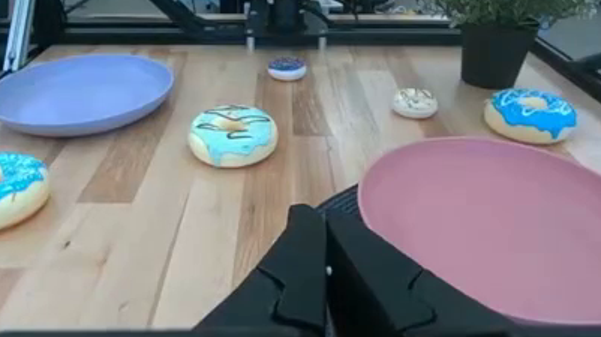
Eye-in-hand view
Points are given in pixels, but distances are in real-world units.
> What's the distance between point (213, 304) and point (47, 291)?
about 10 cm
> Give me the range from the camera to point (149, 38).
about 72 cm
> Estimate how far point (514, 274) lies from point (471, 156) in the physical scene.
about 12 cm
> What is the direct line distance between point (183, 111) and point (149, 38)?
about 26 cm
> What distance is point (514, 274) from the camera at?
about 31 cm
